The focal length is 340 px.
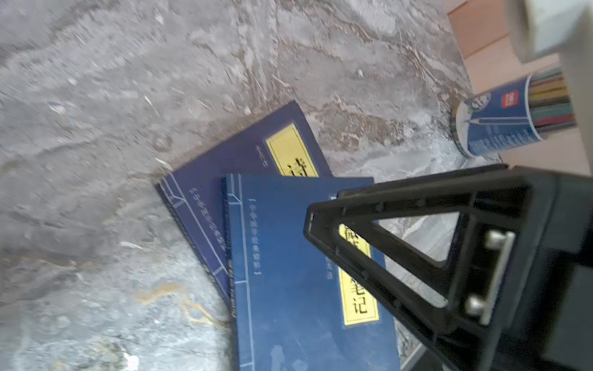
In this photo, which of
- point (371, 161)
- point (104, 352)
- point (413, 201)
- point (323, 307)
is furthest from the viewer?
point (371, 161)

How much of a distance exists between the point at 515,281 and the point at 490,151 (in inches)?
13.51

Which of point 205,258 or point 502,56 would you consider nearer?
point 205,258

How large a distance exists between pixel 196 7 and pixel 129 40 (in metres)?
0.06

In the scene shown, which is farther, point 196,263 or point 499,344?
point 196,263

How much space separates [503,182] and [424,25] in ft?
1.21

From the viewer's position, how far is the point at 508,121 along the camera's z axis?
379 mm

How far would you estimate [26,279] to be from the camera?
158 millimetres

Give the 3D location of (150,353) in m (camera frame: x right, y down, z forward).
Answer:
(-0.089, 0.095, 0.187)

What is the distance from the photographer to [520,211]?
11.1 centimetres

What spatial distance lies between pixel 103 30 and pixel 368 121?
235mm

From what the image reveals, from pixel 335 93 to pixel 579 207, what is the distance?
9.23 inches

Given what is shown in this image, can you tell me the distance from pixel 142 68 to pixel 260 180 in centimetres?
10.5

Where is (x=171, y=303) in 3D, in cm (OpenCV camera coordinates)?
(-8.0, 7.0, 20.0)

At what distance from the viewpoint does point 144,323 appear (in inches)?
7.42

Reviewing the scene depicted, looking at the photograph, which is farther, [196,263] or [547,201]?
[196,263]

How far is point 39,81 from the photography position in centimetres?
18.0

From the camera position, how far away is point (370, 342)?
0.860 ft

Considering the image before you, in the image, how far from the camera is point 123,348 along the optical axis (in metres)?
0.18

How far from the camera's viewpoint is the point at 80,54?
7.70 inches

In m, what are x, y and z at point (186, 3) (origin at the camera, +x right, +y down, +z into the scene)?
(-0.082, -0.124, 0.246)

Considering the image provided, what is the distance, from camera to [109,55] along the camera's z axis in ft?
0.68

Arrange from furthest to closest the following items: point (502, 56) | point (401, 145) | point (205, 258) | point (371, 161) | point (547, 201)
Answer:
1. point (502, 56)
2. point (401, 145)
3. point (371, 161)
4. point (205, 258)
5. point (547, 201)
